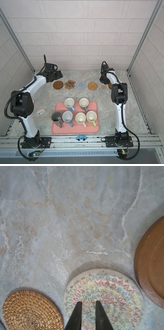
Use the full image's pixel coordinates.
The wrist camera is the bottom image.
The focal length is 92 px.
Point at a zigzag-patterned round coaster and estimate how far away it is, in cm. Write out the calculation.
Location: (104, 296)
Endpoints: (63, 299), (144, 299)
Apparent size = 144 - 63 = 81 px
Physical size ≈ 10.5 cm
Distance from the camera = focal length · physical size / apparent size = 92 · 10.5 / 81 = 11.9 cm
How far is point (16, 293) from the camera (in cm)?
14.3
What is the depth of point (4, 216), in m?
0.125
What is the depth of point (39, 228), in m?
0.120
